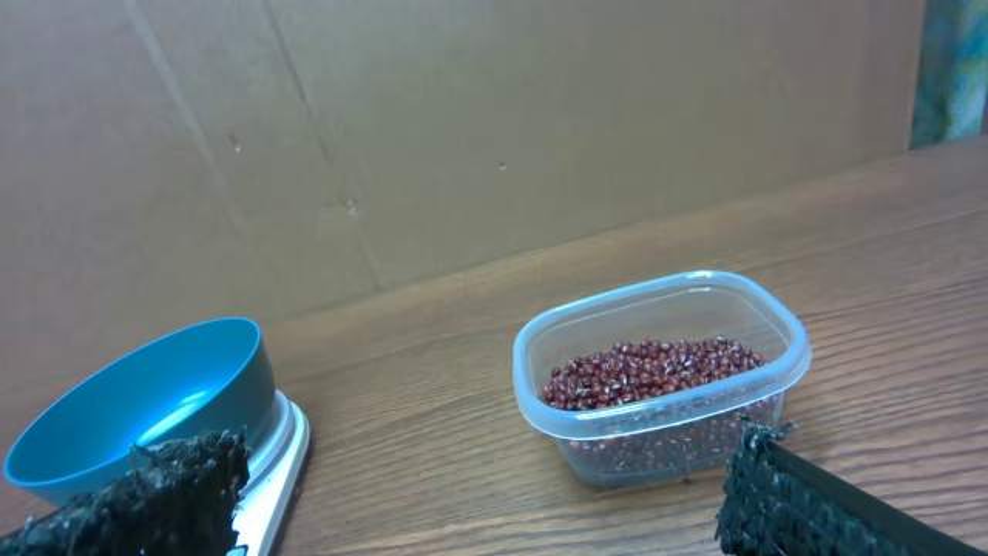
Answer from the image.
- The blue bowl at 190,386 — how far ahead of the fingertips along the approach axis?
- 10.9 in.
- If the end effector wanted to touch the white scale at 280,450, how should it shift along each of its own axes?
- Left by 6.1 in, down by 7.8 in and forward by 8.2 in.
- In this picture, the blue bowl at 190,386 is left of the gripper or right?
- Left.
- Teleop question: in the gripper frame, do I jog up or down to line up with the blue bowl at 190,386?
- Down.
